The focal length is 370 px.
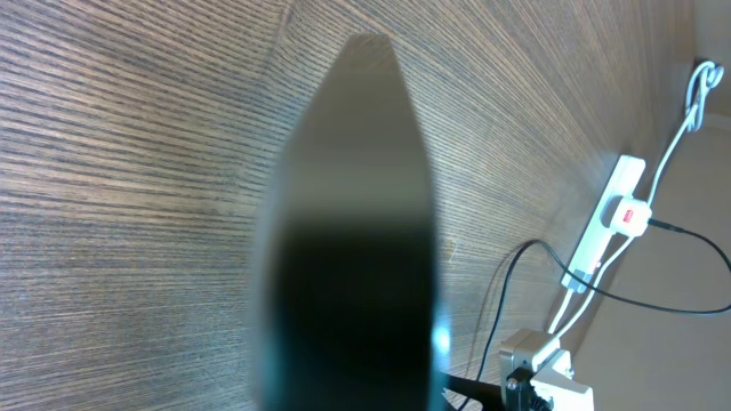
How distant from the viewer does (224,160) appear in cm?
14.1

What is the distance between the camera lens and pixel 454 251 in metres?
0.286

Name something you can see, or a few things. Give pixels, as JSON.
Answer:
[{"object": "phone", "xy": [347, 228]}]

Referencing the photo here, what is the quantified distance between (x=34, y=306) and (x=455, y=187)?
22.1 centimetres

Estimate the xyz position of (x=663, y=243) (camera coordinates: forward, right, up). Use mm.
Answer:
(758, 614, -77)

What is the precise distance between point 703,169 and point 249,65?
3.025 ft

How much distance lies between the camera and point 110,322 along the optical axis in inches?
5.24

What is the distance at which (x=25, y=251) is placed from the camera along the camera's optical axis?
11.0 cm

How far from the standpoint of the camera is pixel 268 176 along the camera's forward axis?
0.156 metres

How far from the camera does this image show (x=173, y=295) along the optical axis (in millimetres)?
146

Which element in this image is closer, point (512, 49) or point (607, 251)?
point (512, 49)

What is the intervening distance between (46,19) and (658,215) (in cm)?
96.8

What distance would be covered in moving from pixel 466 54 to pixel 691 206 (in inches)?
31.11

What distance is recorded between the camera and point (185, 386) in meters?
0.164

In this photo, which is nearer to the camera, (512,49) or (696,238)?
(512,49)

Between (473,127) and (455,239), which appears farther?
(455,239)

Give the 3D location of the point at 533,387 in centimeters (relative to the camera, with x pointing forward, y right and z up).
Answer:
(22.0, 10.0, -10.8)

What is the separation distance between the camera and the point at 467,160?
0.254 m
